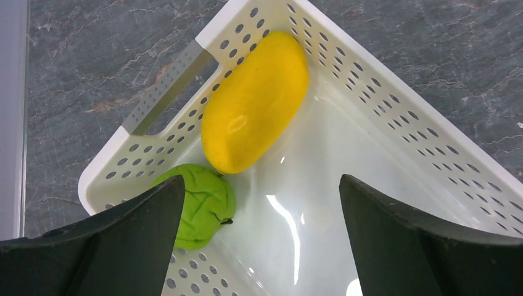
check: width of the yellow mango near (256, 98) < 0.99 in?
No
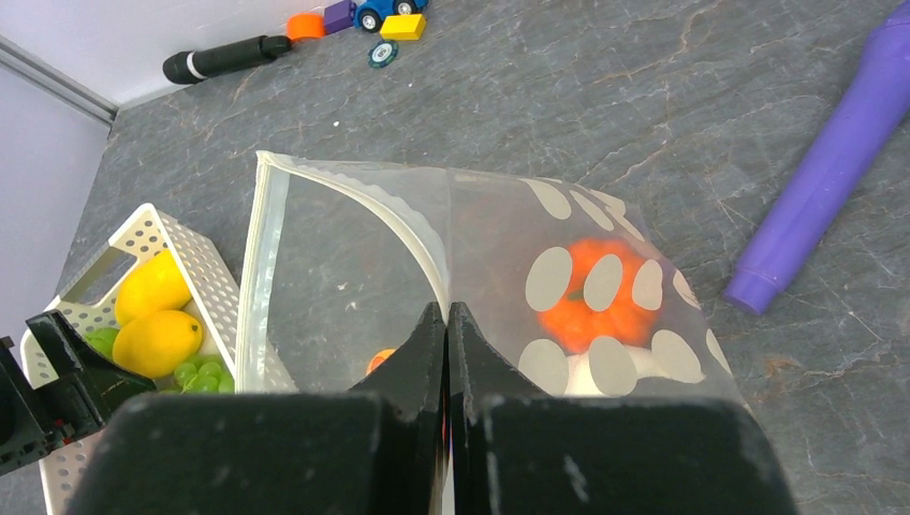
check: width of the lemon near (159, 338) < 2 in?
No
